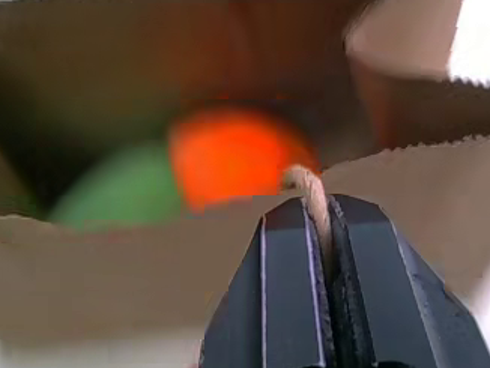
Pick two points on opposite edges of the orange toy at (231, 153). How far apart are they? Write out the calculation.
Actual size ≈ 5.8 cm
Edges: (172, 167), (301, 138)
Apparent size = sqrt((301 - 172)^2 + (167 - 138)^2) = 132 px
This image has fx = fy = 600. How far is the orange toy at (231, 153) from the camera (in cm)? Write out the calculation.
Depth = focal length * actual size / apparent size = 600 * 5.8 / 132 = 26.4 cm
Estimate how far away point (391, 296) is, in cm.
6.9
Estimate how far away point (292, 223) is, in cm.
8.4
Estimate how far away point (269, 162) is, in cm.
25.3
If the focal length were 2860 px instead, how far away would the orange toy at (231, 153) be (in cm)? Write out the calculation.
Depth = focal length * actual size / apparent size = 2860 * 5.8 / 132 = 125.7 cm
